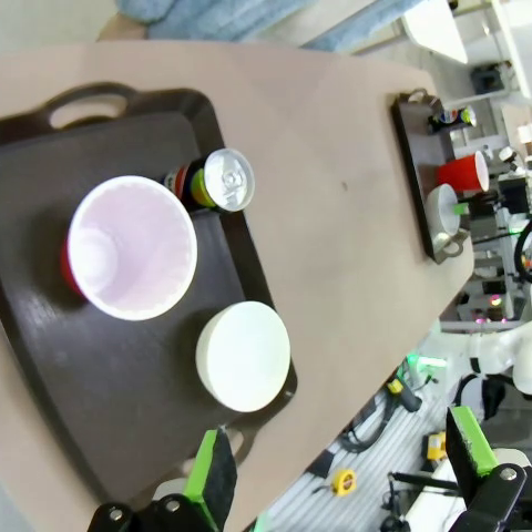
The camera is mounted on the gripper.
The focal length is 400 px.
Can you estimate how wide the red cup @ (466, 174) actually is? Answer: roughly 8.0 centimeters
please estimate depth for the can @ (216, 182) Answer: roughly 32.0 centimeters
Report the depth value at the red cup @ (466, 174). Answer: roughly 88.5 centimeters
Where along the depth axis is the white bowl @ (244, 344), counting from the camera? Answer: roughly 39.4 centimeters
